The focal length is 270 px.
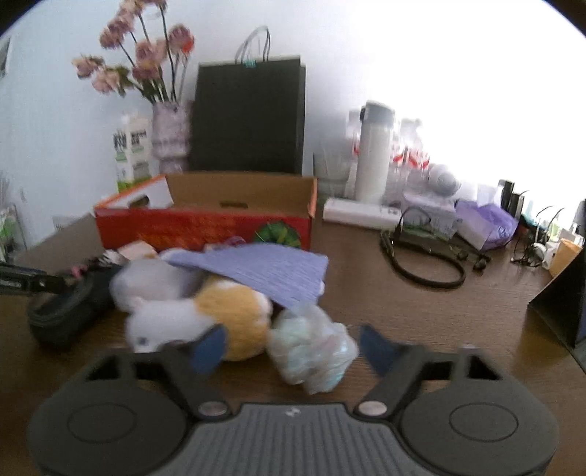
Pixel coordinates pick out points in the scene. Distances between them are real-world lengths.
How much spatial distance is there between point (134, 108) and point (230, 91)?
411 mm

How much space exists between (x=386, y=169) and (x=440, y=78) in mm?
311

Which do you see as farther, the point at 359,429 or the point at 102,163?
the point at 102,163

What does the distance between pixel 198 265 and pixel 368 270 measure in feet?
0.72

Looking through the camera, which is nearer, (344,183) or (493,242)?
(493,242)

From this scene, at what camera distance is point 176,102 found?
0.52 meters

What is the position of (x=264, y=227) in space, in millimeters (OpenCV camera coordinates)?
(-33, -41, 311)

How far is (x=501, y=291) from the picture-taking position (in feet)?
1.04

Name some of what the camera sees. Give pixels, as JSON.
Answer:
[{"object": "plush sheep", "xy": [205, 319]}]

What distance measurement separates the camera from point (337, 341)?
16.6 cm

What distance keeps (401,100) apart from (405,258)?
41.7 centimetres

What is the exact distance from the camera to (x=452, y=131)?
1.743ft

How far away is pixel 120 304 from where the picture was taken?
23.3cm

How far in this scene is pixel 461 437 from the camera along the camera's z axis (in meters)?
0.04

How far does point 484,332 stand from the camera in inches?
9.72

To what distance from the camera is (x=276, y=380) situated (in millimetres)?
198

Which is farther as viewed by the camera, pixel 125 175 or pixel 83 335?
pixel 125 175

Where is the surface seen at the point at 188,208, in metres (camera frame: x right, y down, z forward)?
(-0.217, -0.115, 0.528)
